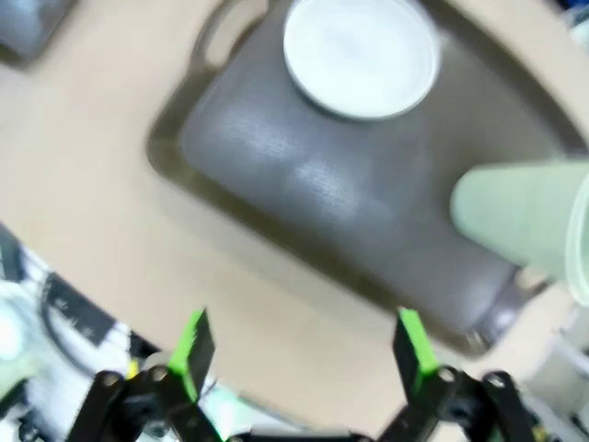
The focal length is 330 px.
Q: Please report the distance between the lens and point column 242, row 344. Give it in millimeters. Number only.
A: 308
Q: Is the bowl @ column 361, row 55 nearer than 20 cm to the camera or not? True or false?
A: false
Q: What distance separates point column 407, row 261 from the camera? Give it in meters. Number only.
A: 0.295
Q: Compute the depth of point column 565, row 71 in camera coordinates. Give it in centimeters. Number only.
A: 27.8
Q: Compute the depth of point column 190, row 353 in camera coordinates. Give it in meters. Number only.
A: 0.106
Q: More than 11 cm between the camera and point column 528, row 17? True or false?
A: true
